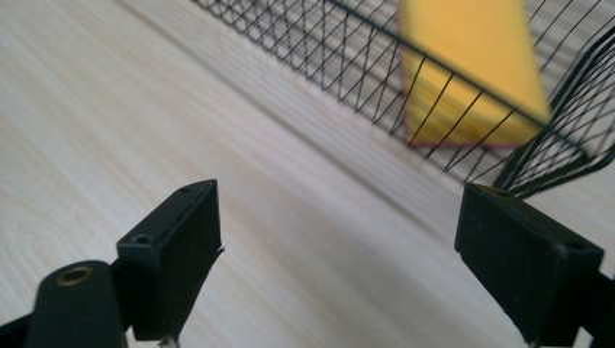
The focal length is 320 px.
[request] I'm trying to figure out if the spot at pixel x=287, y=36 or the spot at pixel x=496, y=202 is closer to the camera. Which?
[1] the spot at pixel x=496, y=202 [2] the spot at pixel x=287, y=36
[reply] [1]
[request] How far is the spot at pixel x=586, y=31 from me, looking through this camera?
[1] 22.0 cm [2] 5.5 cm [3] 11.0 cm
[reply] [1]
[request] Estimate the distance between the camera and the spot at pixel x=261, y=57.
[1] 12.3 cm [2] 6.8 cm [3] 22.5 cm
[reply] [3]
